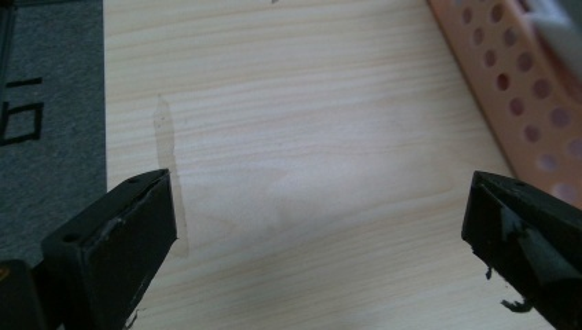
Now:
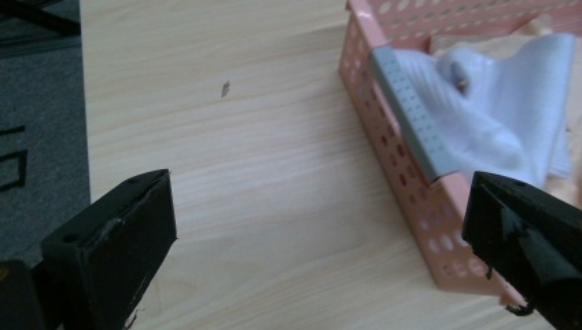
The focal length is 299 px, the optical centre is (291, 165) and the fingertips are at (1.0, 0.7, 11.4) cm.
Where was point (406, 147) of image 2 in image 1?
[545, 49]
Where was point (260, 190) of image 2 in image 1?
[317, 114]
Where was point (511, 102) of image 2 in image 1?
out of view
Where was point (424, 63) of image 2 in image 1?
out of view
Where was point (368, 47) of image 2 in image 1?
out of view
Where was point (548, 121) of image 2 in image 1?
out of view
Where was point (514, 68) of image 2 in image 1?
out of view
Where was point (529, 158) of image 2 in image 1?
out of view
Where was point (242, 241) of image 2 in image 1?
[295, 173]
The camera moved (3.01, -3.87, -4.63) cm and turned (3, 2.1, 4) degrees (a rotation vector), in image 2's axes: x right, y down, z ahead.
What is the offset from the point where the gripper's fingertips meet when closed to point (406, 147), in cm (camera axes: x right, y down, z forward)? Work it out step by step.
Match in image 1: (545, 49)
Lens distortion: small
Corrected for the turn = (545, 49) rotated by (-3, -2.1, -4) degrees = (514, 54)
Parallax in x = 514 - 406 = 108 px
Pixels from centre = 514 - 291 = 223 px
Depth = (focal length · move right - pixels from centre · move ahead) / parallax = (299 · 3.01 - 223 · (-4.63)) / 108 = (899.99 - (-1032.49)) / 108 = 1932.48 / 108 = 17.9 cm
Right of the camera = (x - centre x) · depth / focal length = (406 - 291) · 17.9 / 299 = 6.9 cm
Down from the camera = (y - centre y) · depth / focal length = (147 - 165) · 17.9 / 299 = -1.1 cm
Offset = (right, down, depth) - fingertips = (6.9, -1.1, 17.9) - (1.0, 0.7, 11.4) = (5.9, -1.8, 6.5) cm
Between the fingers? no
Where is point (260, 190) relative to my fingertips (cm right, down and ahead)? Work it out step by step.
Match in image 1: (317, 114)
Lens distortion: small
Corrected for the turn = (317, 114) rotated by (-3, -2.1, -4) degrees = (303, 129)
Parallax in y = 129 - 190 = -61 px
Pixels from centre = 129 - 165 = -36 px
Depth = (focal length · move down - pixels from centre · move ahead) / parallax = (299 · (-3.87) - (-36) · (-4.63)) / (-61) = (-1157.13 - 166.68) / (-61) = -1323.81 / (-61) = 21.7 cm
Right of the camera = (x - centre x) · depth / focal length = (260 - 291) · 21.7 / 299 = -2.2 cm
Down from the camera = (y - centre y) · depth / focal length = (190 - 165) · 21.7 / 299 = 1.8 cm
Offset = (right, down, depth) - fingertips = (-2.2, 1.8, 21.7) - (1.0, 0.7, 11.4) = (-3.2, 1.1, 10.3) cm
Between the fingers? no
